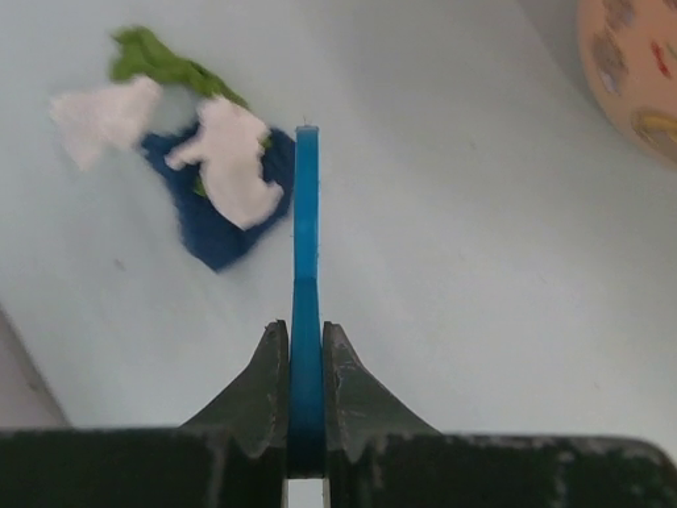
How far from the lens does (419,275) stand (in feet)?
1.13

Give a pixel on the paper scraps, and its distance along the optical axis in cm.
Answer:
(199, 166), 33.6 cm

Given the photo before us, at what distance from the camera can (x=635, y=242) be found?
32.9cm

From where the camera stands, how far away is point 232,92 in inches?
13.36

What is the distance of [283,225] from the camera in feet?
1.15

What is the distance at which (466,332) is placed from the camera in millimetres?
347

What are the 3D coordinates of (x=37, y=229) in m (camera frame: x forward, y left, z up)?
(0.369, 0.223, 0.018)

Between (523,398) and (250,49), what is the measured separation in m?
0.29

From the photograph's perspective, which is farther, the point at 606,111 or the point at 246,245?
the point at 246,245

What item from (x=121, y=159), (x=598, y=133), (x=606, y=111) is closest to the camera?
(x=606, y=111)

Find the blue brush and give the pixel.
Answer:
(307,245)

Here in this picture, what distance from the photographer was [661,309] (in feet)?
1.09

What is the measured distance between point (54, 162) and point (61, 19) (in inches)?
3.89

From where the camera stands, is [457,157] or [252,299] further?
[252,299]

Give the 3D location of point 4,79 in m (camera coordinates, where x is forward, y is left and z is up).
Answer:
(0.358, 0.240, 0.125)

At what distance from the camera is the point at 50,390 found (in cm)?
38.4

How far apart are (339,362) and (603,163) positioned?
0.927 ft

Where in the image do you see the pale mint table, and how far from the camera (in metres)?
(482, 284), 0.342 metres

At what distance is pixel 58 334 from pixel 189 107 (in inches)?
7.78

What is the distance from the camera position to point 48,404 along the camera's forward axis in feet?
1.35
